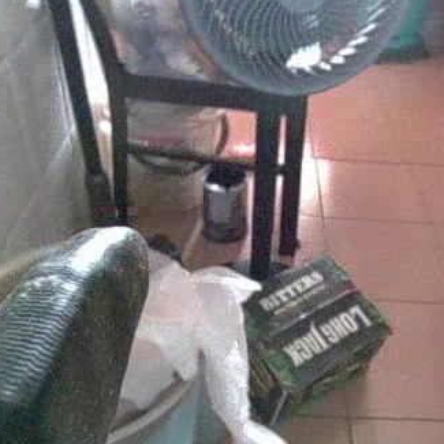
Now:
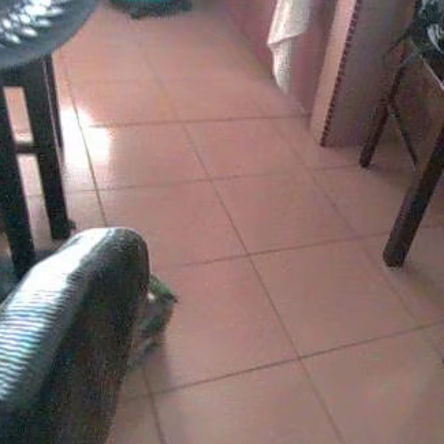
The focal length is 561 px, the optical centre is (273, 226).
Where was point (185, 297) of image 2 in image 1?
[396, 331]
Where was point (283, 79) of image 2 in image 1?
out of view
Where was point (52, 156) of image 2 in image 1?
[295, 179]
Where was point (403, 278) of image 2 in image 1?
out of view
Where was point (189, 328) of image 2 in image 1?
[393, 363]
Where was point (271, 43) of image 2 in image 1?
out of view
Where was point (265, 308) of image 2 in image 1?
out of view
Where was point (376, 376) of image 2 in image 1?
out of view
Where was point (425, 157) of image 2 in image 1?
out of view
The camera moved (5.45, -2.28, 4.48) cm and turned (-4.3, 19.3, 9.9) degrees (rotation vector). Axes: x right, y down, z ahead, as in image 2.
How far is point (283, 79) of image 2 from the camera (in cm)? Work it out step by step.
Same point in image 1: out of view, so can't triangulate
Estimated depth ~ 154.0 cm
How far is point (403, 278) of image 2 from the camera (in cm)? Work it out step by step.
Same point in image 1: out of view, so can't triangulate
Estimated depth ~ 119.8 cm
